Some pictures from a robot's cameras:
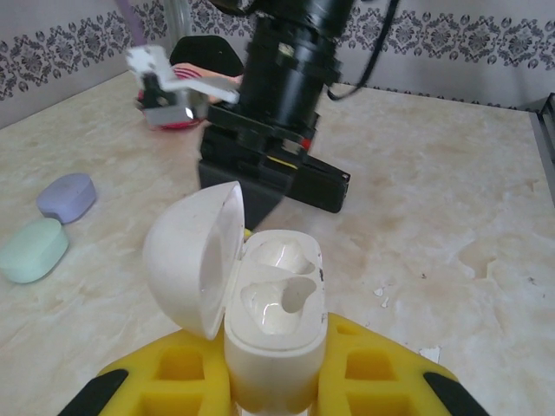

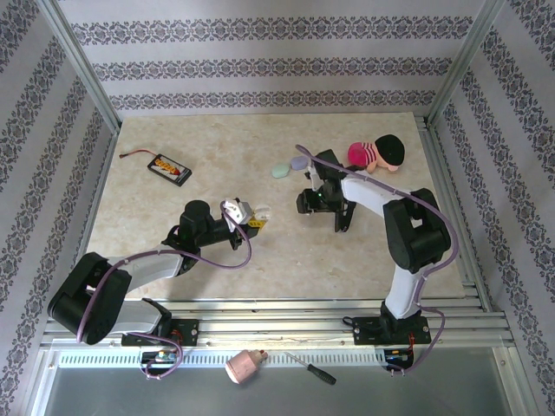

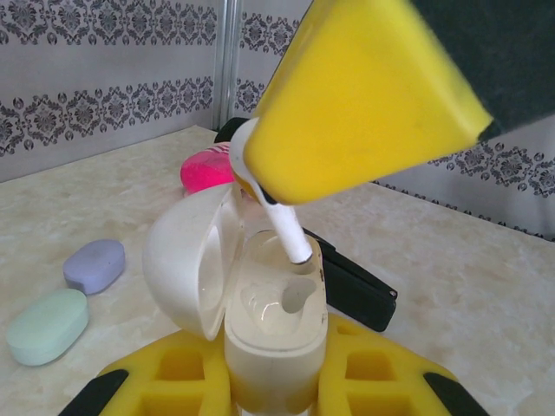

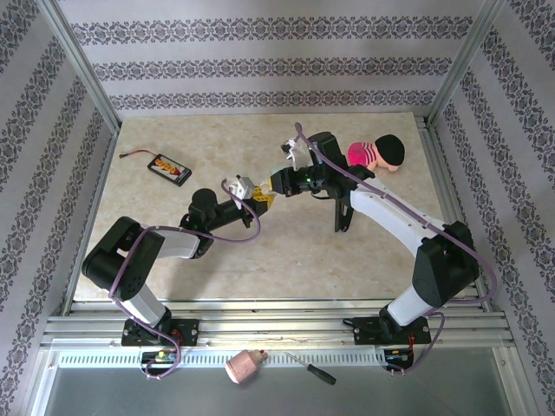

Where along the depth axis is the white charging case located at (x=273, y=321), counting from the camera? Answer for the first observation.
approx. 68mm
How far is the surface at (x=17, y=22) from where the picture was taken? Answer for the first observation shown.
approx. 484mm
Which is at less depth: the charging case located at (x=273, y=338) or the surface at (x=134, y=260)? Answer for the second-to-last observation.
the charging case located at (x=273, y=338)
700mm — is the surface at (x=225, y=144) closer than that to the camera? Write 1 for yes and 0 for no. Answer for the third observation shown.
1
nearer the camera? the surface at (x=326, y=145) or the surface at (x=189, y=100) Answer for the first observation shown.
the surface at (x=189, y=100)
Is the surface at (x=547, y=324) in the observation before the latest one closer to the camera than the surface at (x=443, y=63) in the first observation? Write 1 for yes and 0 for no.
1
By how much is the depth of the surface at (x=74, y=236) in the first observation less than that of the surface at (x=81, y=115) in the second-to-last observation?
197mm
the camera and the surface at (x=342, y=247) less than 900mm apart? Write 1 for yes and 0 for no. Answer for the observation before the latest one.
1
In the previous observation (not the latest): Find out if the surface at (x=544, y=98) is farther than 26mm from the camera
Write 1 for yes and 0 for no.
1
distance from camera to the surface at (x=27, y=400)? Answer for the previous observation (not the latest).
approx. 224mm
